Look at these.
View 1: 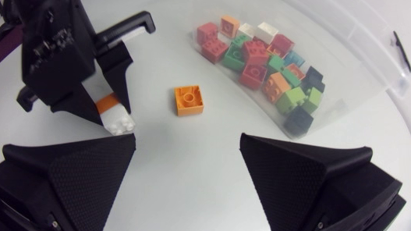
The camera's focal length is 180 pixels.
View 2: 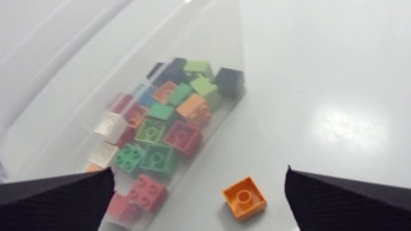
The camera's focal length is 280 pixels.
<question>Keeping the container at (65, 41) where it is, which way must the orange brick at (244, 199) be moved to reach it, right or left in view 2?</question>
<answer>Left</answer>
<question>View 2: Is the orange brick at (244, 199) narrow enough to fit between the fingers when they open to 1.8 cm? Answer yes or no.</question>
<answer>No</answer>
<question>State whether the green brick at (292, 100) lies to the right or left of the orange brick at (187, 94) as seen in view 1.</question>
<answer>Right</answer>
